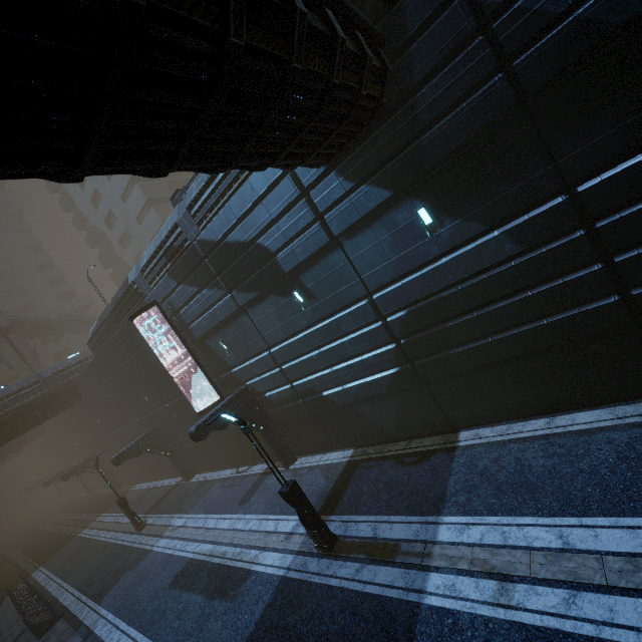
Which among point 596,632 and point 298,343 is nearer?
point 596,632

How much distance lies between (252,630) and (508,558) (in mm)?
7396

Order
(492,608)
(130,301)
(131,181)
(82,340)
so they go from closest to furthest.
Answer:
(492,608) → (130,301) → (131,181) → (82,340)

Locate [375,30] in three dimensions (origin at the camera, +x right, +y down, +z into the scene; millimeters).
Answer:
(1279, -6792, 7508)

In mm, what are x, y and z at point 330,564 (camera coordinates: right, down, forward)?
(289, 7365, 9719)

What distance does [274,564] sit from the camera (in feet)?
36.4

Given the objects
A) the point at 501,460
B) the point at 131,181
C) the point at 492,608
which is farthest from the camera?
the point at 131,181

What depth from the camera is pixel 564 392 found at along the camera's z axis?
958 centimetres

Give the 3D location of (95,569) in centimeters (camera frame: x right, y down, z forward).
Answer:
(-1376, 1517, 1961)

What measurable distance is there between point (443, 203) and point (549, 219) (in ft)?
8.49

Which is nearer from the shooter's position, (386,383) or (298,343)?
(386,383)

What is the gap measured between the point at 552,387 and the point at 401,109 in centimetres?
910

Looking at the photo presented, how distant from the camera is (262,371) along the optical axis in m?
15.8

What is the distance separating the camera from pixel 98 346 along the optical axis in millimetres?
25047

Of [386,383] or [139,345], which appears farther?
[139,345]

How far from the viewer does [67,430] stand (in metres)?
37.9

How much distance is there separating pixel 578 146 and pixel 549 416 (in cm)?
753

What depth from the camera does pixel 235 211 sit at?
12.6m

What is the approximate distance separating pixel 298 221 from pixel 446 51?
6059 millimetres

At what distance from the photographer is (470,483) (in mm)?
9422

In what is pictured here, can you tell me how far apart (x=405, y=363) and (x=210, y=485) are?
16899 millimetres

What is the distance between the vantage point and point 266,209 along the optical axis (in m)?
11.8

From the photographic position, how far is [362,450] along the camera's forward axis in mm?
14344
